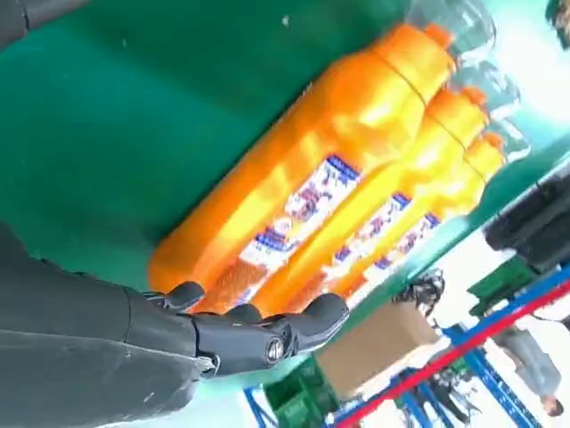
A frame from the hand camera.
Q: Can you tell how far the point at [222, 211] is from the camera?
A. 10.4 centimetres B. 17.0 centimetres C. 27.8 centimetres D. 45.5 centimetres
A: C. 27.8 centimetres
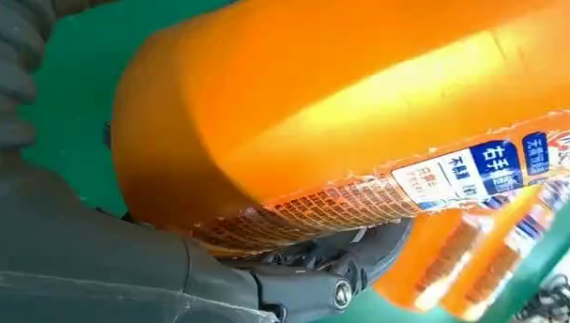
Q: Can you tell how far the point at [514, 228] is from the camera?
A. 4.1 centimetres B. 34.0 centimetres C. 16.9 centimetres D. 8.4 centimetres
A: B. 34.0 centimetres
